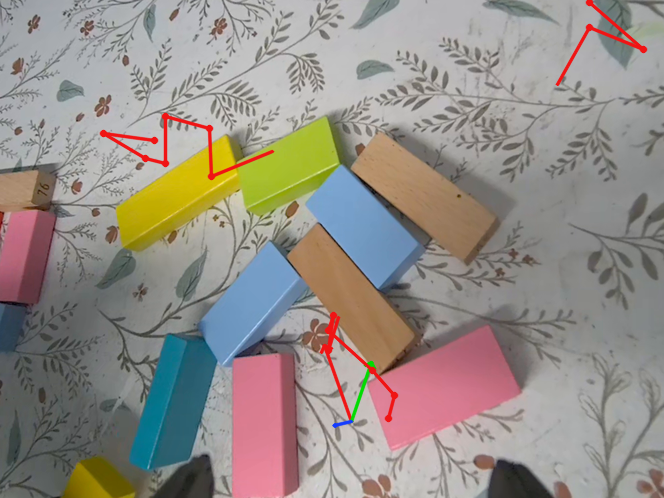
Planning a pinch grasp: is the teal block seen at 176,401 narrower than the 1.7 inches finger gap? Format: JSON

{"result": true}

